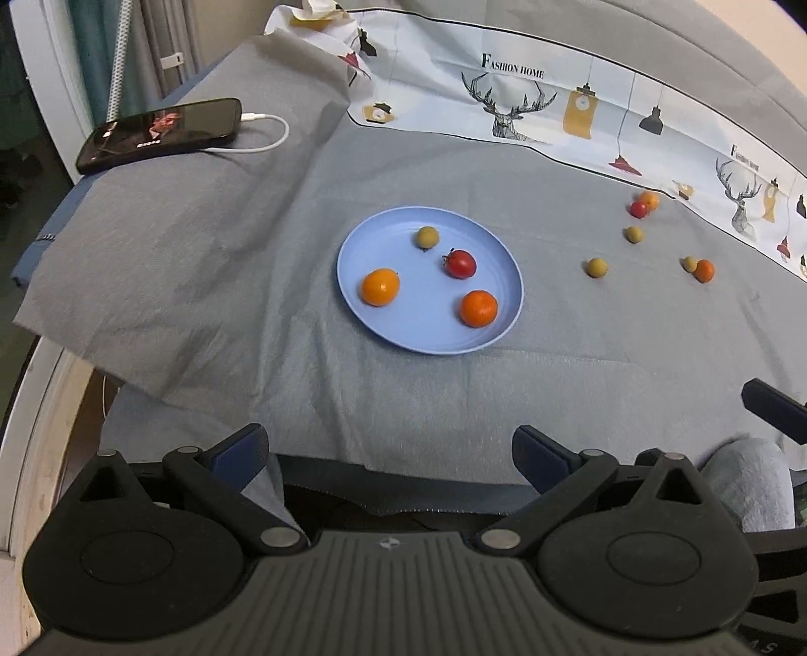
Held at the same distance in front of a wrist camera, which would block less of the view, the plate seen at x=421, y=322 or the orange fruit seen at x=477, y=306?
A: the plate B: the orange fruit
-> B
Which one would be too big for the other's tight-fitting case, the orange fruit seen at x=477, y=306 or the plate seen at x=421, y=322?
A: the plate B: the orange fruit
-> A
